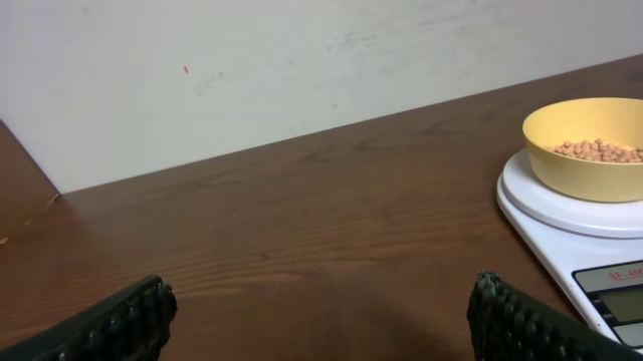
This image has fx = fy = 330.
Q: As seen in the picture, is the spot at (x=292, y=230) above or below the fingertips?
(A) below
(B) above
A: (B) above
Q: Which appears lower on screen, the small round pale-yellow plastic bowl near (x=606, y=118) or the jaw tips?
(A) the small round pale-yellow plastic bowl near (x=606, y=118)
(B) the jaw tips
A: (B) the jaw tips
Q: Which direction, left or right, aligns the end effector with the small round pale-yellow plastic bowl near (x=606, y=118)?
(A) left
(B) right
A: (B) right
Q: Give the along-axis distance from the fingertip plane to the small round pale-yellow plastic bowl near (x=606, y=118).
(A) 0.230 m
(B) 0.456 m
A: (A) 0.230 m
